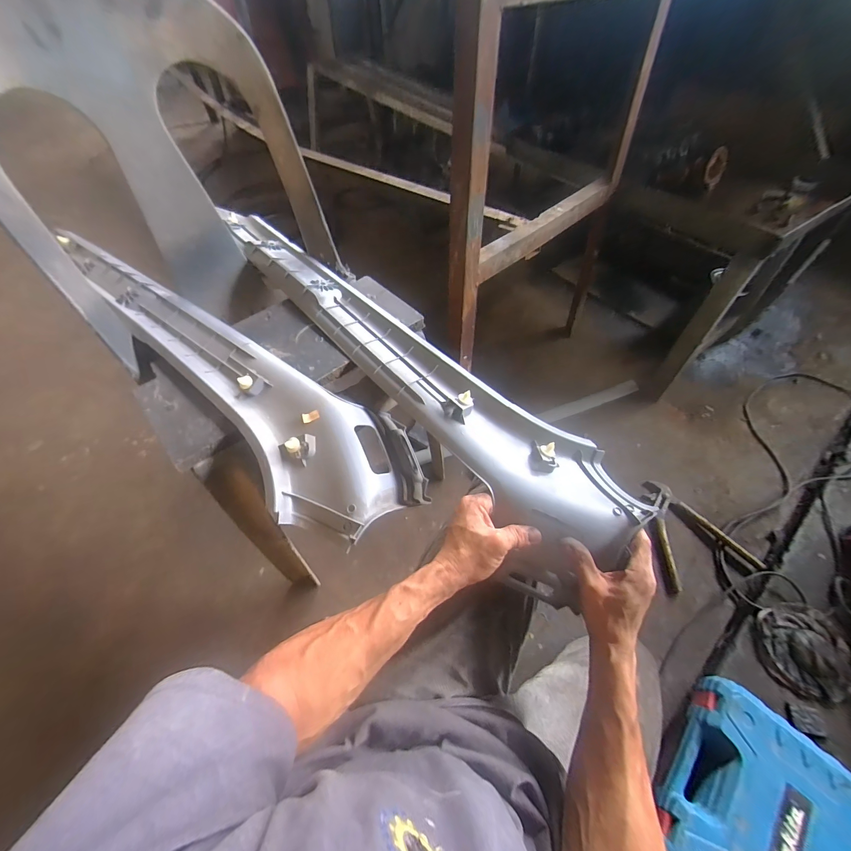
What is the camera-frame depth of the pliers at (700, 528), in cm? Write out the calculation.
Opposite edges: (646, 481), (677, 595)
True size across the view ≈ 26.5 cm
Apparent size = √((677 − 646)² + (595 − 481)²) = 118 px
Focal length ≈ 360 px
Distance = focal length × true size ÷ apparent size = 360 × 26.5 ÷ 118 = 80.8 cm
